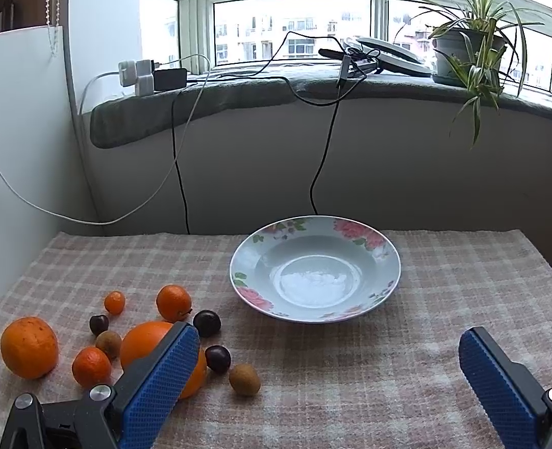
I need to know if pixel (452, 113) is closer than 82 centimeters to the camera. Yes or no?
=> yes
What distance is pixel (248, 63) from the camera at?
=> Around 116.1 centimeters.
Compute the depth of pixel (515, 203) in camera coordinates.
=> It's roughly 49.5 centimeters from the lens.
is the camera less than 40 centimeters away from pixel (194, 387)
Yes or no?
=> yes
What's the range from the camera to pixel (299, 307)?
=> That's 29.8 centimeters.
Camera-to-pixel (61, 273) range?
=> I'd estimate 40.0 centimeters.
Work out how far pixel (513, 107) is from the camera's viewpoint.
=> The depth is 40.5 centimeters.
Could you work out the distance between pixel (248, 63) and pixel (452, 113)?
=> Just about 95.2 centimeters.
